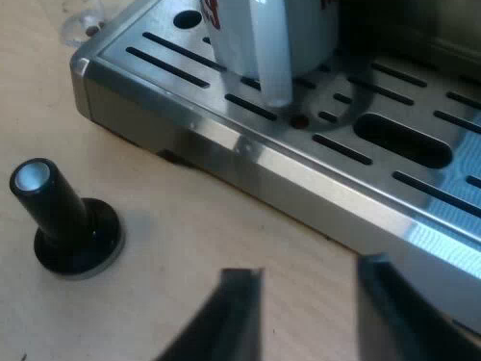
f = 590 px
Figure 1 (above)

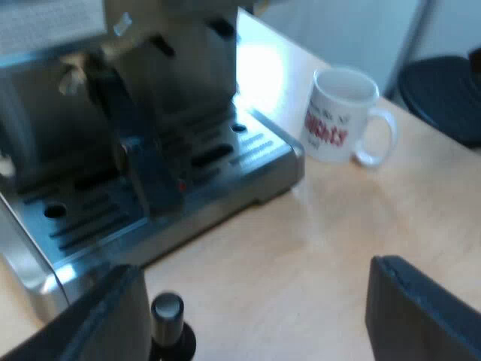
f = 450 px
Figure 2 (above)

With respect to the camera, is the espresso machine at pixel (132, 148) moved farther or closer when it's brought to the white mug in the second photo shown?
Farther
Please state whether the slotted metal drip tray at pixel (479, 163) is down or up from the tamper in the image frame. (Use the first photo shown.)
Up
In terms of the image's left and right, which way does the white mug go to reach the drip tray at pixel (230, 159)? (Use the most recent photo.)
Left
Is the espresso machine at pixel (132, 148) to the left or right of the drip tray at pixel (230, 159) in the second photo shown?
Left
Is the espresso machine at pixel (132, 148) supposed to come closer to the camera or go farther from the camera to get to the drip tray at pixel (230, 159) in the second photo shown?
Farther
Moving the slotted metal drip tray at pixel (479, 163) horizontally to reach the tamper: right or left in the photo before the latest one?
Left
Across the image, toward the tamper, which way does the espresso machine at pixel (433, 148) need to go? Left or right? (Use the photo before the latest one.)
Left
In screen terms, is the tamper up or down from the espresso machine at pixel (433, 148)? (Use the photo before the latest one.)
Down
